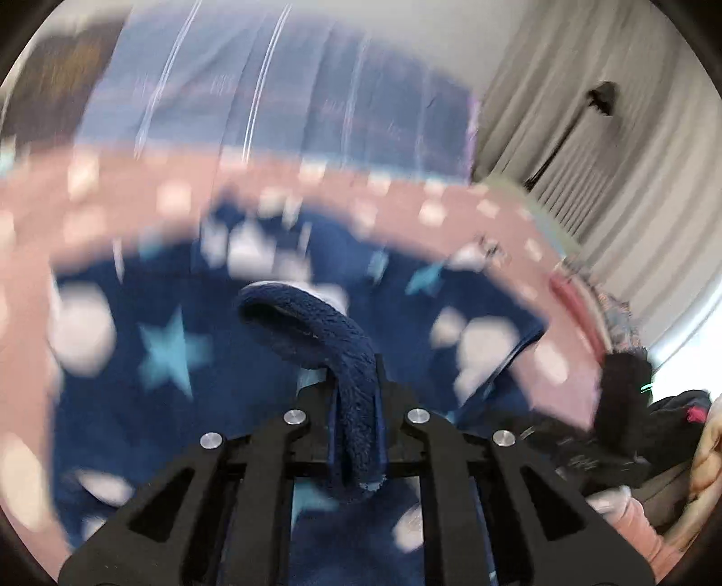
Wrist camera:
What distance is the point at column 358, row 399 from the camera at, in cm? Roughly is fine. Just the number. 9
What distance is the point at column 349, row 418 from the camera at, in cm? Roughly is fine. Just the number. 8
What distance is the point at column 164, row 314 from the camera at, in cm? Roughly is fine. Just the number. 17
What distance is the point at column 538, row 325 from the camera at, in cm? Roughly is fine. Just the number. 22
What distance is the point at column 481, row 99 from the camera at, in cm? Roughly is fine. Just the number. 117
